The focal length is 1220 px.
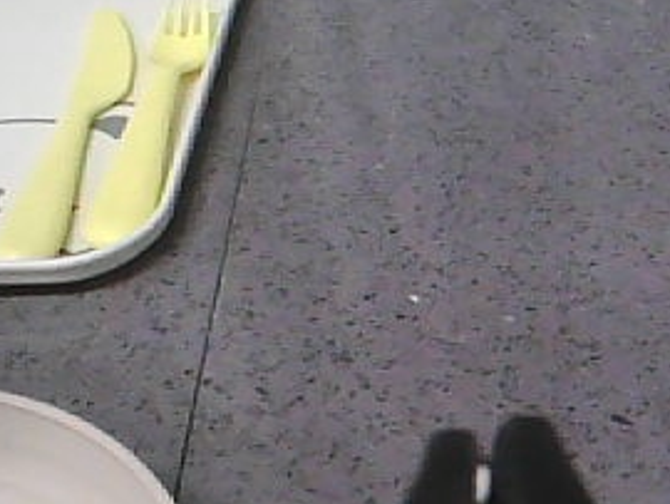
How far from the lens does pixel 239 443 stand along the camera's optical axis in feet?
1.179

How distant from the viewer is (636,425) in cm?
34.6

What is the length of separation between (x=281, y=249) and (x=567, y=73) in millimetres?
150

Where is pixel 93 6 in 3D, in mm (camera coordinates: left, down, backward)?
(107, -110, -558)

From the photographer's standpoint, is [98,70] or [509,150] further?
[98,70]

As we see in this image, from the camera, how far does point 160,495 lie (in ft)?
1.018

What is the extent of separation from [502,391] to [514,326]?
2.8cm

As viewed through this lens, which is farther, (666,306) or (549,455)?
(666,306)

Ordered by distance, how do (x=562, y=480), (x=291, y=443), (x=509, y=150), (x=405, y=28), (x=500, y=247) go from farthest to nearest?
1. (x=405, y=28)
2. (x=509, y=150)
3. (x=500, y=247)
4. (x=291, y=443)
5. (x=562, y=480)

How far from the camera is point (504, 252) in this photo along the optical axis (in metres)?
0.409

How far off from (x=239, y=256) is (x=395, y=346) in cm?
7.0

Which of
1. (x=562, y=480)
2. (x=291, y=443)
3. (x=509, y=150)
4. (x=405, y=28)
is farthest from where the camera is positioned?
(x=405, y=28)

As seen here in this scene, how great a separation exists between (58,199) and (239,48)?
0.123 m

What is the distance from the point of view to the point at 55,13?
0.557 metres

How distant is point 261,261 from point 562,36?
0.181m

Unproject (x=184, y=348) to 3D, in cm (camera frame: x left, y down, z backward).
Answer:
(4.6, 3.0, -39.1)

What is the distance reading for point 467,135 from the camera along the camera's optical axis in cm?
46.3

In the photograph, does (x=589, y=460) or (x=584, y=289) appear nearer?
(x=589, y=460)

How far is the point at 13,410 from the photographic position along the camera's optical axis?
1.117 ft

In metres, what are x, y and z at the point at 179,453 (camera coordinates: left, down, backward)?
(0.043, 0.057, -0.359)

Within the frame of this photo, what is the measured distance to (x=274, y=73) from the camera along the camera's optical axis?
0.511 meters

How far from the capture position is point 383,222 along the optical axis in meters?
0.428

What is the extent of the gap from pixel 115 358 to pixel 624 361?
156 mm
